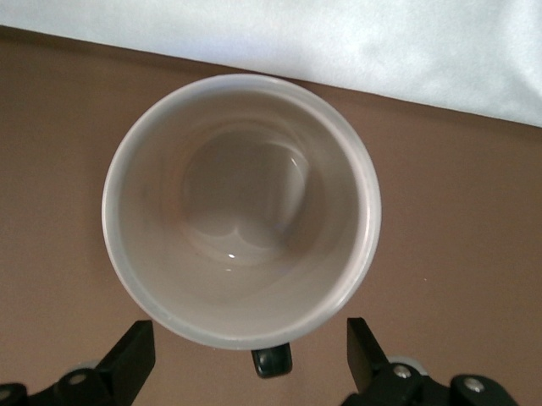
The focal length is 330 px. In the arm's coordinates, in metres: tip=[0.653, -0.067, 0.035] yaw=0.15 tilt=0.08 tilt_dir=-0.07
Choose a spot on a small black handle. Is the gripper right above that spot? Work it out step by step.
Small black handle: at (272, 361)
Spot straight below the gripper: (251, 323)
Offset right in the image ~ 0.008 m
Offset up in the image ~ -0.005 m
Image right, in the arm's axes = (cos(yaw), sin(yaw)) = (cos(0.15), sin(0.15)) = (0.989, 0.149)
Image up, in the arm's axes = (-sin(yaw), cos(yaw)) = (-0.149, 0.989)
Move = offset right * image right + offset up * image up = 0.008 * (0.989, 0.149) + (-0.005) * (-0.149, 0.989) = (0.009, -0.004) m
Target = tip + move = (0.653, -0.067) + (0.009, -0.004) = (0.662, -0.071) m
Distance to move = sqrt(0.009**2 + (-0.004)**2) = 0.010 m
Lined up (within 0.02 m)? 0.010 < 0.02, so yes
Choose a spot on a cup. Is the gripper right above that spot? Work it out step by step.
Cup: at (241, 202)
Spot straight below the gripper: (251, 323)
Offset right in the image ~ -0.005 m
Offset up in the image ~ 0.055 m
Image right, in the arm's axes = (cos(yaw), sin(yaw)) = (cos(0.15), sin(0.15)) = (0.989, 0.149)
Image up, in the arm's axes = (-sin(yaw), cos(yaw)) = (-0.149, 0.989)
Move = offset right * image right + offset up * image up = -0.005 * (0.989, 0.149) + 0.055 * (-0.149, 0.989) = (-0.013, 0.054) m
Target = tip + move = (0.653, -0.067) + (-0.013, 0.054) = (0.640, -0.013) m
Distance to move = sqrt((-0.013)**2 + 0.054**2) = 0.056 m
Lined up (within 0.02 m)? 0.056 >= 0.02, so no
